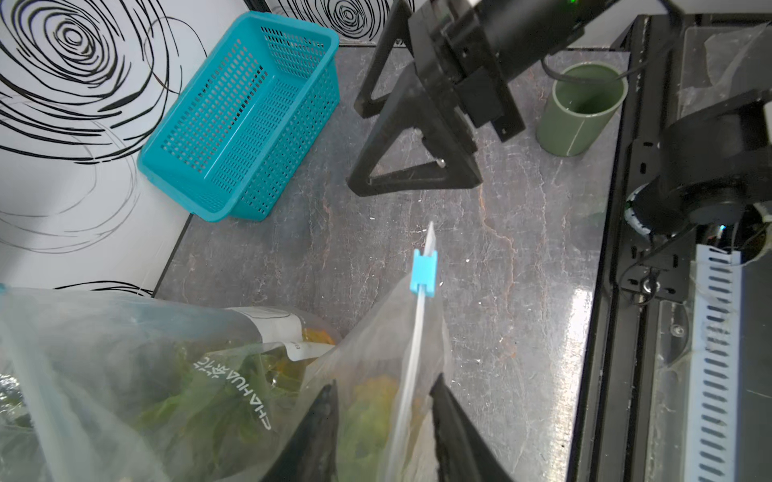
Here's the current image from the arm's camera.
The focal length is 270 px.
Placing a thin print of this photo face up on a lightbox and looking down, which side would the bag at pixel x=92, y=367 appear on: left or right?
A. right
B. left
B. left
If this photo were cut into a left photo and a right photo, which one, left or right, would the teal basket at pixel x=226, y=148 mostly be missing from?
A. left
B. right
B. right
Suppose the arm on whichever side of the frame is closer handles the bag at pixel x=92, y=367. Is that the right-side arm?
A. no
B. yes
A. no
